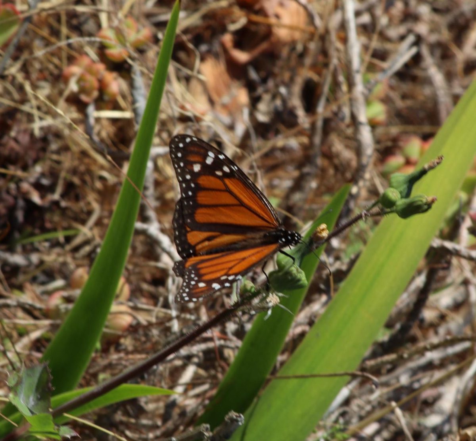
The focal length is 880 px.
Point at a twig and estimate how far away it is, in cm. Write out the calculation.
Location: (148, 361)
Opposite edges: (54, 417), (252, 297)
Apparent span = √((252 - 54)² + (417 - 297)²) = 232 px
Physical span ≈ 10.4 cm
Distance = focal length · physical span / apparent span = 880 · 10.4 / 232 = 39.4 cm
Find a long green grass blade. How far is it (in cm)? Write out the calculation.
Location: (265, 338)
Opposite edges: (215, 425), (349, 188)
Apparent span = √((349 - 215)² + (425 - 188)²) = 272 px
Physical span ≈ 14.3 cm
Distance = focal length · physical span / apparent span = 880 · 14.3 / 272 = 46.3 cm
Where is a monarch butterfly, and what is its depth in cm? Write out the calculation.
Location: (219, 220)
Opposite edges: (200, 140), (233, 281)
Apparent span = √((233 - 200)² + (281 - 140)²) = 145 px
Physical span ≈ 7.5 cm
Distance = focal length · physical span / apparent span = 880 · 7.5 / 145 = 45.5 cm
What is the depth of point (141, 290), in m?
0.66
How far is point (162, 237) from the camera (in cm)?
59.8
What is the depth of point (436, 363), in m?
0.61
